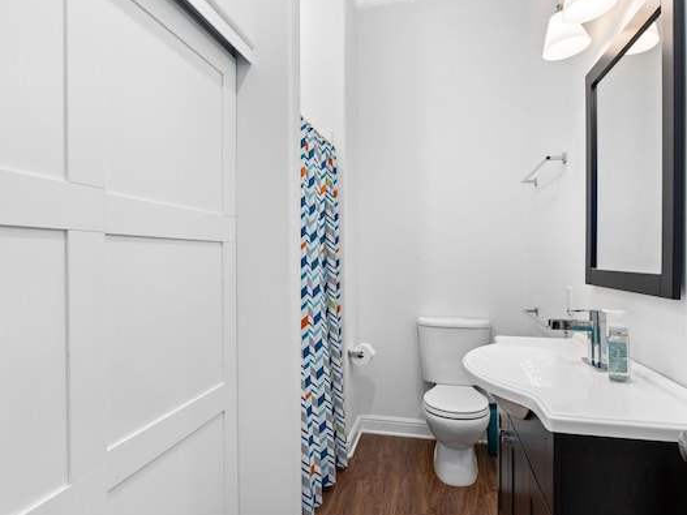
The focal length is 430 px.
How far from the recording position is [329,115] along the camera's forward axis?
2.47 meters

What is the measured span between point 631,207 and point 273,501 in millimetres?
1560

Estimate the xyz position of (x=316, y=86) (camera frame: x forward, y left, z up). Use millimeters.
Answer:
(2487, 157, 982)

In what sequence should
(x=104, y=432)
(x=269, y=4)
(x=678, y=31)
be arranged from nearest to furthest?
(x=104, y=432) < (x=678, y=31) < (x=269, y=4)

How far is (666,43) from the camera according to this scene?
3.80ft

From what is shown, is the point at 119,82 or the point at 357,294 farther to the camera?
the point at 357,294

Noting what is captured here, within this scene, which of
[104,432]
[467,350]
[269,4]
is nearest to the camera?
[104,432]

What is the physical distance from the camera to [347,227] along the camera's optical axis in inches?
100

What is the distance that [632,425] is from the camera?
84cm

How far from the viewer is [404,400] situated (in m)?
2.73

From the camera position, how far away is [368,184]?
280 cm

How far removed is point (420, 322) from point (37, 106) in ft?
7.24

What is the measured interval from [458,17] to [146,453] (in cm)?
282

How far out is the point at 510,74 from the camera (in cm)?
262

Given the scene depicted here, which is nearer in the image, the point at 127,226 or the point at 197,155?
the point at 127,226

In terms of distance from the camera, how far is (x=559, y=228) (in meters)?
2.02

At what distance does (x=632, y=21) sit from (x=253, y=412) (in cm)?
178

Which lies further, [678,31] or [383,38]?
[383,38]

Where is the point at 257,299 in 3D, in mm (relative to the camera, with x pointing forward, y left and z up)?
(1526, 306, -149)

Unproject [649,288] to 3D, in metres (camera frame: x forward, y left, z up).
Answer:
(1.24, -0.88, -0.09)

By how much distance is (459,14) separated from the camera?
105 inches

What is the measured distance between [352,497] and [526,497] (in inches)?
44.2

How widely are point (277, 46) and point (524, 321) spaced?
2.04m
